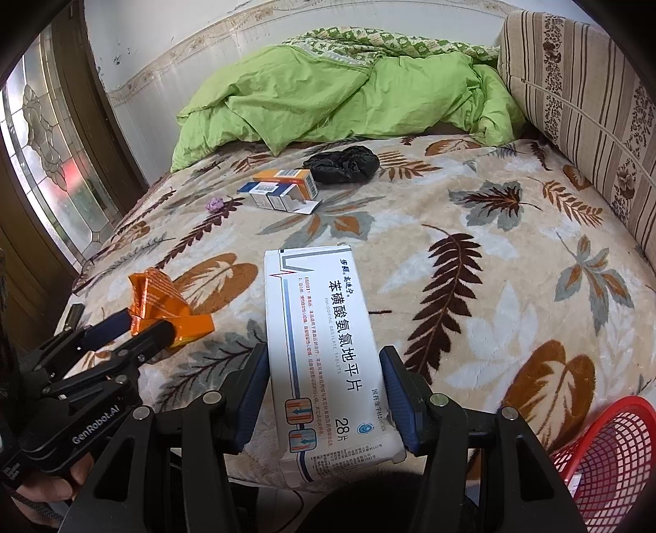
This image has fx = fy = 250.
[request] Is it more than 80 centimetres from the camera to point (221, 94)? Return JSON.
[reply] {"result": false}
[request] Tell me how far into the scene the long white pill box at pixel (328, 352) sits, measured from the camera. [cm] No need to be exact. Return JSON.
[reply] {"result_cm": 11}
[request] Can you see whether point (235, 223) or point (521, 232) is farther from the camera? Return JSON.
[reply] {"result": "point (235, 223)"}
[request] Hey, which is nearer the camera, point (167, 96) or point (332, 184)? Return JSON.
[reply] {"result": "point (332, 184)"}
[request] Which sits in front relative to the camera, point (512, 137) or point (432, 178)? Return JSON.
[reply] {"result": "point (432, 178)"}
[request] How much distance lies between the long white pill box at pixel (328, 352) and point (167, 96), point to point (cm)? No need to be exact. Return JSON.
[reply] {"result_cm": 127}
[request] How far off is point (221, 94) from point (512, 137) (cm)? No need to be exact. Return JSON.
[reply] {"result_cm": 78}
